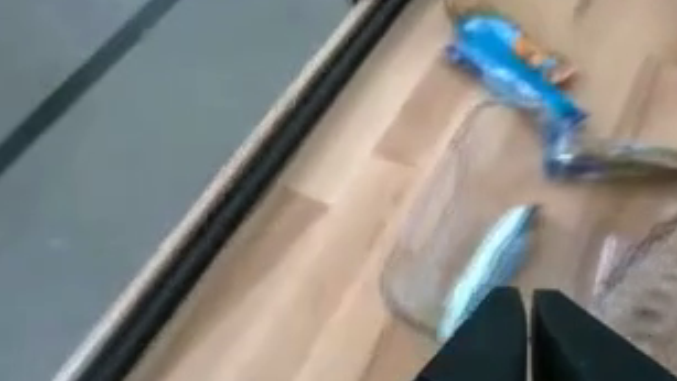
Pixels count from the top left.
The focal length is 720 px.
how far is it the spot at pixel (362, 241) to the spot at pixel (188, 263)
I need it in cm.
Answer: 11.6
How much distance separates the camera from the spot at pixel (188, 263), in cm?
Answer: 49.8
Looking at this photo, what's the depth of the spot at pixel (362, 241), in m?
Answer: 0.504
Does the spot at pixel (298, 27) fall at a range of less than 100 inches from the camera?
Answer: Yep
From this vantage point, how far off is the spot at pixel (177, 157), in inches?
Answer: 67.1
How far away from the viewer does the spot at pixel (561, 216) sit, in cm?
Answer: 49.0
